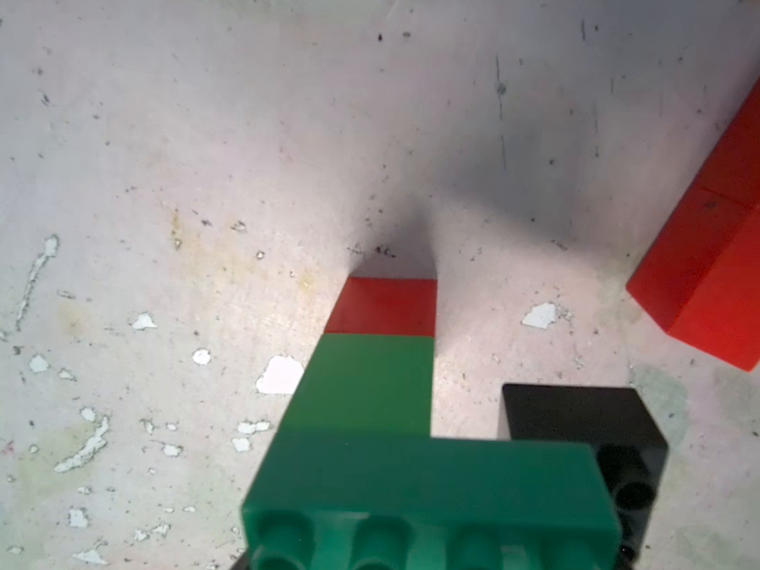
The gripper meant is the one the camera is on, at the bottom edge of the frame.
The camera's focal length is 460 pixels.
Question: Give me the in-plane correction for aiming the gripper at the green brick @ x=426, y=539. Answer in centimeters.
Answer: Right: 0.1cm, then up: 2.6cm.

